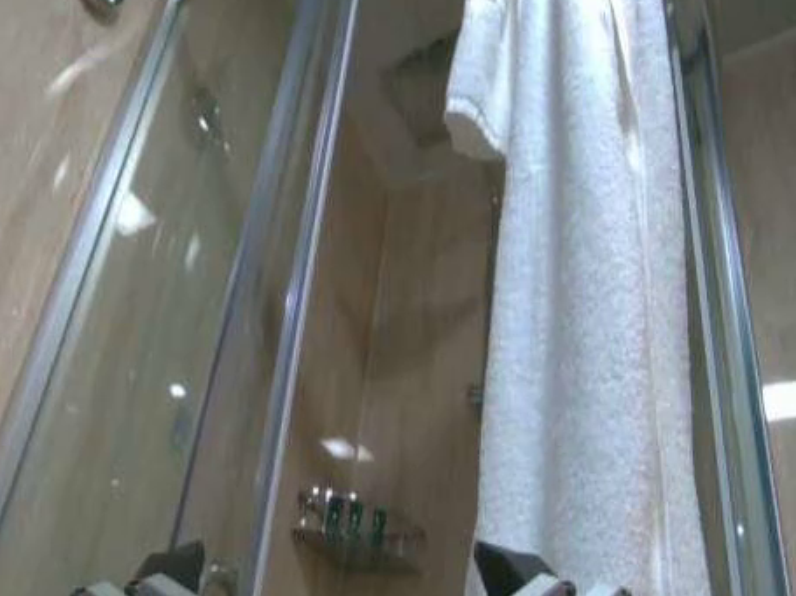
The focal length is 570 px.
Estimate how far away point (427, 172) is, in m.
1.702
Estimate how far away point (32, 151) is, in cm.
86.1
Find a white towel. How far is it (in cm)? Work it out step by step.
Pixel: (560, 81)
Edges: (488, 371), (687, 353)
Size in the image = sqrt((687 - 488)^2 + (371 - 353)^2) = 200 px
Physical size ≈ 15.9 cm
Depth = focal length * physical size / size in the image = 570 * 15.9 / 200 = 45.3 cm
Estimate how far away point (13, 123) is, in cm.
84.1
